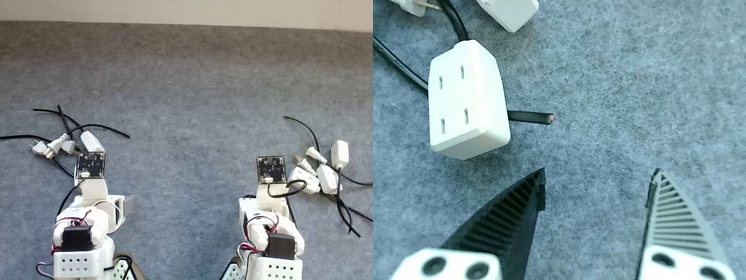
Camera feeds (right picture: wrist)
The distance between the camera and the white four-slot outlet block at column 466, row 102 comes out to 10.0 cm.
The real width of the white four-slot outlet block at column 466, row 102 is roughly 3.0 cm.
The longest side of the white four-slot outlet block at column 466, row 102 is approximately 4.6 cm.
